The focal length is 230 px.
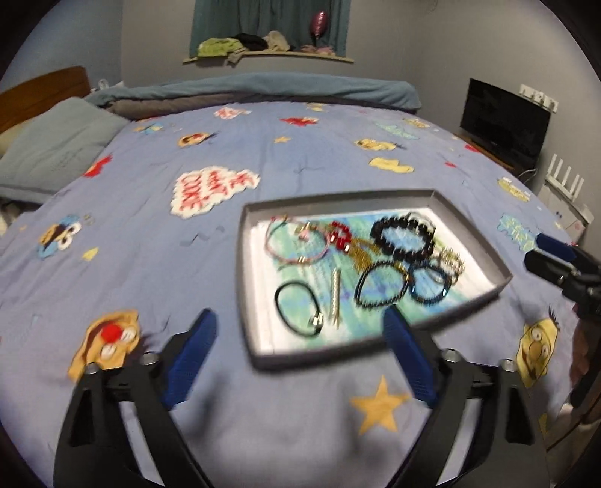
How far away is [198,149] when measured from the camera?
485mm

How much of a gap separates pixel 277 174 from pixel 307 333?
0.964 ft

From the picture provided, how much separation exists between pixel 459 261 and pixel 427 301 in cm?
9.4

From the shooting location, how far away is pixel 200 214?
0.996 feet

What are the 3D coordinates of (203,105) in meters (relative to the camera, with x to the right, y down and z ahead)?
(-0.442, -0.650, 0.843)

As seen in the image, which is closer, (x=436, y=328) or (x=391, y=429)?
(x=391, y=429)

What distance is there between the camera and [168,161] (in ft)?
1.430

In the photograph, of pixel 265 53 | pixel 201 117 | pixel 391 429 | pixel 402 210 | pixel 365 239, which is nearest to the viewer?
pixel 391 429

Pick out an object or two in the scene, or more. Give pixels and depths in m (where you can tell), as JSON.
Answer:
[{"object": "blue cartoon-print cover", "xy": [188, 263], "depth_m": 0.240}, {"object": "TV", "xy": [503, 120]}, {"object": "grey shallow tray", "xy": [376, 197], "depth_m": 0.308}, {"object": "big black bead bracelet", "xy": [404, 235]}, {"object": "folded blanket", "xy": [263, 90], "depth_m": 0.906}, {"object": "pink cord bracelet", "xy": [297, 240]}]

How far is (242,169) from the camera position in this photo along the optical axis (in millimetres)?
408

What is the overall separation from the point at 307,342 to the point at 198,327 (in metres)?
0.112

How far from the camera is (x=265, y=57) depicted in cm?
157.5

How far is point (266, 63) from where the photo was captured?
161.4 centimetres

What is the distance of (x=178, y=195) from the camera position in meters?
0.335

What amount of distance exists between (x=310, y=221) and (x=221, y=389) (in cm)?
22.2

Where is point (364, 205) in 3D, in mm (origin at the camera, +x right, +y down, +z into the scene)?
(89, -60, 311)

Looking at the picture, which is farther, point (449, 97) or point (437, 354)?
point (449, 97)

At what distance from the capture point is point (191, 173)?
39.0cm
